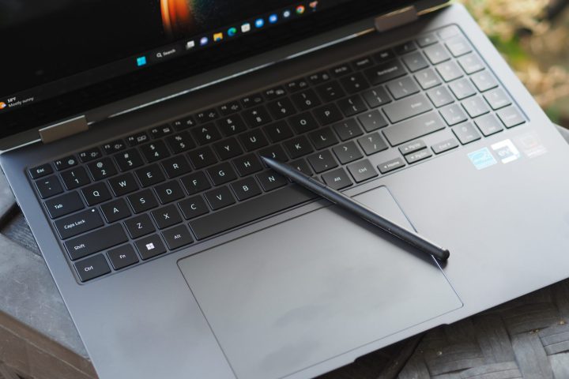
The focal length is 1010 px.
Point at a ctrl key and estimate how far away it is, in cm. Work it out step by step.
Location: (92, 268)
Edges: (77, 272), (107, 263)
Size in pixels = √((107 - 77)² + (272 - 263)²) = 31 px
Actual size ≈ 2.0 cm
Depth = focal length × actual size / size in pixels = 1010 × 2.0 / 31 = 65.2 cm
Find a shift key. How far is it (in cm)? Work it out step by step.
Location: (96, 242)
Edges: (67, 251), (124, 232)
Size in pixels = √((124 - 67)² + (251 - 232)²) = 60 px
Actual size ≈ 3.9 cm
Depth = focal length × actual size / size in pixels = 1010 × 3.9 / 60 = 65.7 cm
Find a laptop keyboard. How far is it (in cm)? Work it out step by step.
Location: (274, 124)
Edges: (53, 223), (491, 76)
Size in pixels = √((491 - 53)² + (223 - 76)²) = 462 px
Actual size ≈ 32.2 cm
Depth = focal length × actual size / size in pixels = 1010 × 32.2 / 462 = 70.4 cm
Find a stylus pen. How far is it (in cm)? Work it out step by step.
Location: (358, 208)
Edges: (263, 158), (446, 257)
Size in pixels = √((446 - 263)² + (257 - 158)²) = 208 px
Actual size ≈ 13.8 cm
Depth = focal length × actual size / size in pixels = 1010 × 13.8 / 208 = 67.0 cm
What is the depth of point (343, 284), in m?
0.65
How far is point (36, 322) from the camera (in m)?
0.67
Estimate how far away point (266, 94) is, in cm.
73.2
